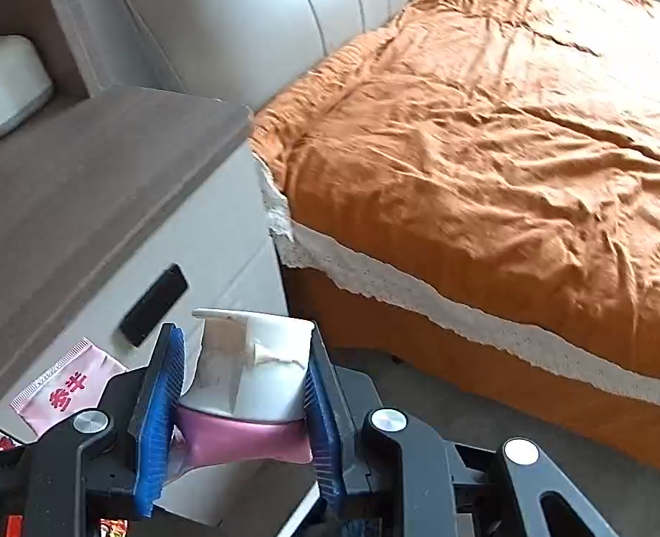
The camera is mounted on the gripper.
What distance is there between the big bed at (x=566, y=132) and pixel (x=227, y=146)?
My estimate is 70.6 centimeters.
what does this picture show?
a gripper holding a white and pink wrapper-like item next to a bedside cabinet and a bed with an orange cover.
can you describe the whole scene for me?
a gripper with blue-lined fingers is holding a crumpled white and pink item in a bedroom. to the left there's a white cabinet with a dark handle and a grey-brown top, with a pink packet in front of it. a bed with a wrinkled orange cover and white trim takes up the right side, above a grey floor.
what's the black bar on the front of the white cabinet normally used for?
pulling it open
